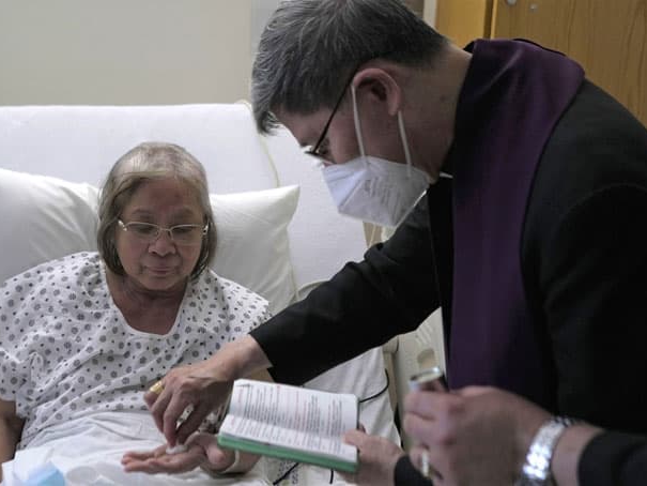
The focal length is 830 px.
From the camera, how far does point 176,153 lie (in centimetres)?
193

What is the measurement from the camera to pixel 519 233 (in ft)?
3.32

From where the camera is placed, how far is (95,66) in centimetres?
276

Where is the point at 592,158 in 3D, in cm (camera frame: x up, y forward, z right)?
(10, 95, 31)

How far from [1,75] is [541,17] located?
1.71m

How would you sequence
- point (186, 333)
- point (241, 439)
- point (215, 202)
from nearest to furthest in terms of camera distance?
1. point (241, 439)
2. point (186, 333)
3. point (215, 202)

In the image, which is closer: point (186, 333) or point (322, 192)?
point (186, 333)

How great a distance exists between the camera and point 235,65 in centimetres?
288

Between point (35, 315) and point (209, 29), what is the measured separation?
136cm

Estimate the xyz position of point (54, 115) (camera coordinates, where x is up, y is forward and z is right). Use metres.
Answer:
(0.37, 2.39, -0.78)

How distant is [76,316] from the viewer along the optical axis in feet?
6.03

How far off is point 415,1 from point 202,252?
1.38 meters

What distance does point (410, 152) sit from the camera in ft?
3.92

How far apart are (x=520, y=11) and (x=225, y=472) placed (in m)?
1.56

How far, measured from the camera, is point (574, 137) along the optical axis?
0.99 m

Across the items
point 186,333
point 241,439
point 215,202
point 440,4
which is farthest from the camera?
point 440,4

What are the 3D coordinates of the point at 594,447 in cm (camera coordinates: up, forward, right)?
(-21, 85, 28)

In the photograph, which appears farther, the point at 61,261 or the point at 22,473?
the point at 61,261

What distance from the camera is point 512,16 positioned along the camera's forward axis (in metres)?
2.37

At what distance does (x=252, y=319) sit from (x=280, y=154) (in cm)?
76

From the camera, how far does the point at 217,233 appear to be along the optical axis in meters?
2.08

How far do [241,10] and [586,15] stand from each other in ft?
3.74

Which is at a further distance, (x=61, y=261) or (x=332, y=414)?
(x=61, y=261)
